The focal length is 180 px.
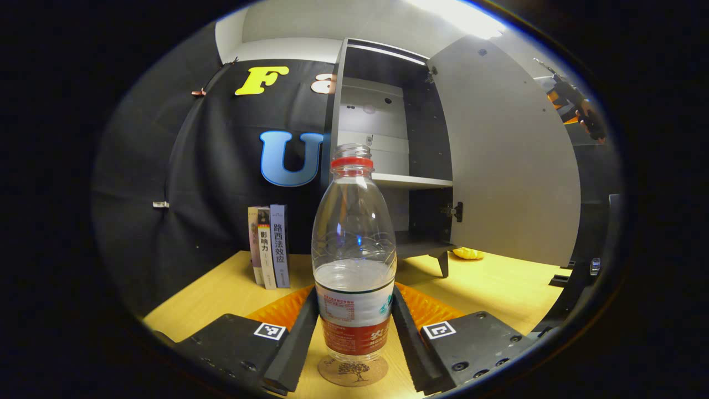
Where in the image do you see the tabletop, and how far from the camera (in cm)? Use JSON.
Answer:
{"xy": [221, 288], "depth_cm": 33.6}

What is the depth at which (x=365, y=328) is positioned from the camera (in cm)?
9.4

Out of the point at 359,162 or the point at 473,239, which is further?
the point at 473,239

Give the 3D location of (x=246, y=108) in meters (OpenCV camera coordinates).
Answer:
(-0.564, -0.558, 0.684)

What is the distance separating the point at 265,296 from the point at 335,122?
0.525m

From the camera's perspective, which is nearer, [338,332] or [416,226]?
[338,332]

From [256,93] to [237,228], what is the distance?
2.689ft

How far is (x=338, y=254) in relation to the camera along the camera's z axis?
0.103 metres

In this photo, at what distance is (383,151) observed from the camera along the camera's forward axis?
0.684m

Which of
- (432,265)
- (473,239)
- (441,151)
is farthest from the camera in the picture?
(432,265)

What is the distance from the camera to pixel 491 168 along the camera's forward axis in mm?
322

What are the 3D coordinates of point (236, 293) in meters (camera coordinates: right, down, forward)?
(-0.312, 0.280, 0.335)

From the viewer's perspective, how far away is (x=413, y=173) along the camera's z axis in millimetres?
683

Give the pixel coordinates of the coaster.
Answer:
(353, 372)

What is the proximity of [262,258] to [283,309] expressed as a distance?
378mm

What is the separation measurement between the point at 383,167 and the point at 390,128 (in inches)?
8.21

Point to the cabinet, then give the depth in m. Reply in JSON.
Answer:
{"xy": [388, 160], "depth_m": 0.691}

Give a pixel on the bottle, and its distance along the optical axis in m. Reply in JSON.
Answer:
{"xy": [354, 260], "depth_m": 0.101}

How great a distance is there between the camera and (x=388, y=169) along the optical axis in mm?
693

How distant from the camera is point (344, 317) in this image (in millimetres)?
94

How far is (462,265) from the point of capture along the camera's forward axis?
563 millimetres
